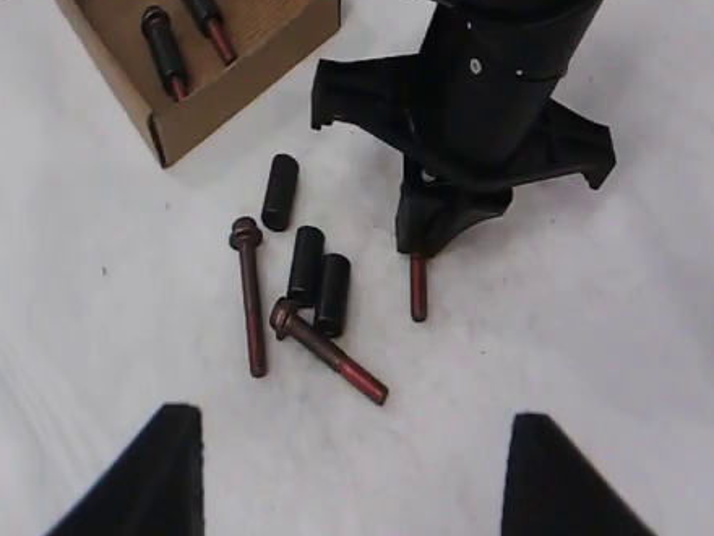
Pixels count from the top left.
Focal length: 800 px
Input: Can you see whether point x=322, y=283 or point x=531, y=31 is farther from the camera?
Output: point x=322, y=283
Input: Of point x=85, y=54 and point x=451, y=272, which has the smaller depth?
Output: point x=451, y=272
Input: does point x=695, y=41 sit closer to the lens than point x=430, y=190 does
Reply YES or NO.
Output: NO.
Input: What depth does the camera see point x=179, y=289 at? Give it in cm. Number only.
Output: 39.7
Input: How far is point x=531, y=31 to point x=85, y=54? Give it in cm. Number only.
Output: 30.4
